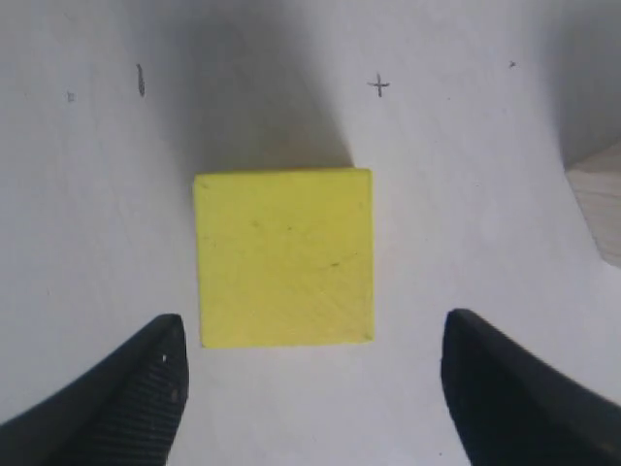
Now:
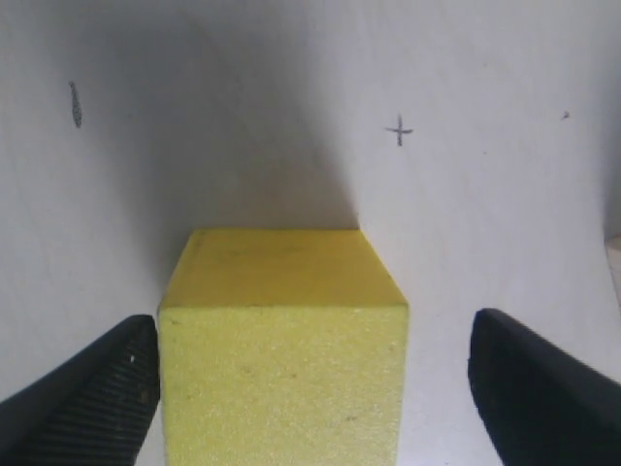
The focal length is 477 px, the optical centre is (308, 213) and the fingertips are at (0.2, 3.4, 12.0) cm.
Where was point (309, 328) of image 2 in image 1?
[300, 190]
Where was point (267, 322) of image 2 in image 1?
[270, 186]
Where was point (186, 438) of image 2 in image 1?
[213, 279]
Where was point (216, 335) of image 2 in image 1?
[234, 196]
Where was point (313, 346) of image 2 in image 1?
[304, 204]
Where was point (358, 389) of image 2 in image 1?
[339, 240]
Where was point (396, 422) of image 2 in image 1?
[369, 269]
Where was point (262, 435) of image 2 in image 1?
[268, 278]
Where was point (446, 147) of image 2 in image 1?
[418, 96]
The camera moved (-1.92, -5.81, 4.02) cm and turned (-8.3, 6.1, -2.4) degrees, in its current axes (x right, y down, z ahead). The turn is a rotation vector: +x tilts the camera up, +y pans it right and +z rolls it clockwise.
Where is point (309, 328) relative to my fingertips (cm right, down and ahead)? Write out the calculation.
In image 1: (300, 190)
Lens distortion: small
Corrected for the turn = (300, 190) rotated by (8.3, -6.1, 2.4) degrees = (251, 118)
Disparity in y = 118 - 328 = -210 px
Pixels from centre = 118 - 213 = -95 px
Depth = (focal length * move down - pixels from centre * move ahead) / disparity = (477 * (-5.81) - (-95) * 4.02) / (-210) = (-2771.37 - (-381.9)) / (-210) = -2389.47 / (-210) = 11.4 cm
Right of the camera = (x - centre x) * depth / focal length = (309 - 308) * 11.4 / 477 = 0.0 cm
Down from the camera = (y - centre y) * depth / focal length = (328 - 213) * 11.4 / 477 = 2.7 cm
From the fingertips = (right, down, depth) - fingertips = (0.0, 2.7, 11.4) - (0.2, 3.4, 12.0) = (-0.2, -0.7, -0.6) cm
Between the fingers? yes
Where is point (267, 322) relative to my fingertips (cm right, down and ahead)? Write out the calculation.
In image 1: (270, 186)
Lens distortion: small
Corrected for the turn = (270, 186) rotated by (8.3, -6.1, 2.4) degrees = (220, 112)
Disparity in y = 112 - 322 = -210 px
Pixels from centre = 112 - 213 = -101 px
Depth = (focal length * move down - pixels from centre * move ahead) / disparity = (477 * (-5.81) - (-101) * 4.02) / (-210) = (-2771.37 - (-406.02)) / (-210) = -2365.35 / (-210) = 11.3 cm
Right of the camera = (x - centre x) * depth / focal length = (267 - 308) * 11.3 / 477 = -1.0 cm
Down from the camera = (y - centre y) * depth / focal length = (322 - 213) * 11.3 / 477 = 2.6 cm
From the fingertips = (right, down, depth) - fingertips = (-1.0, 2.6, 11.3) - (0.2, 3.4, 12.0) = (-1.2, -0.8, -0.7) cm
Between the fingers? maybe
